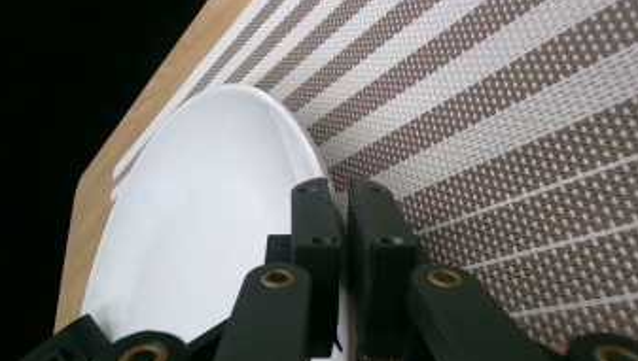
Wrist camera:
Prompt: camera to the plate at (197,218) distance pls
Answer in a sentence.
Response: The plate at (197,218) is at a depth of 8.3 inches.

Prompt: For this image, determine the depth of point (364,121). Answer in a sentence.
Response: The distance from the camera to point (364,121) comes out to 5.7 inches.

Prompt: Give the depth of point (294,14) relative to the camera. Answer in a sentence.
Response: The camera is separated from point (294,14) by 7.8 inches.

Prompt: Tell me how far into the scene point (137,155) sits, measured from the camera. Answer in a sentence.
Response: Looking through the camera, point (137,155) is about 13.4 inches away.

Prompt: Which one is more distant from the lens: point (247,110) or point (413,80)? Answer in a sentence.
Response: Measured from the camera, the farther of point (247,110) and point (413,80) is point (247,110).

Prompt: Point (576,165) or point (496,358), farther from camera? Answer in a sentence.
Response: Comparing how far point (576,165) and point (496,358) are from the camera, the farther is point (576,165).

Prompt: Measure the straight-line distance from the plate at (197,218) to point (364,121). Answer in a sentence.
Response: The Euclidean distance from the plate at (197,218) to point (364,121) measures 4.3 inches.

